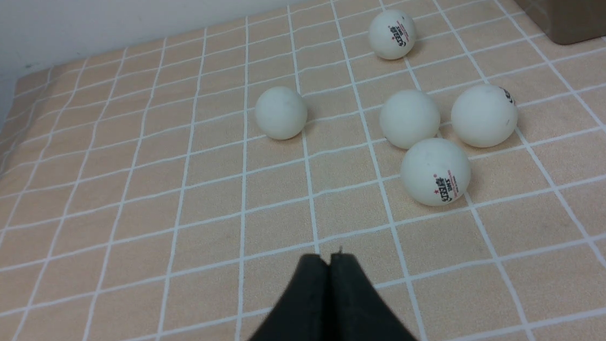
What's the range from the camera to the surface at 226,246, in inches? 12.5
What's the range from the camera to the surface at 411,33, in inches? 15.9
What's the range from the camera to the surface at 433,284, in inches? 10.4
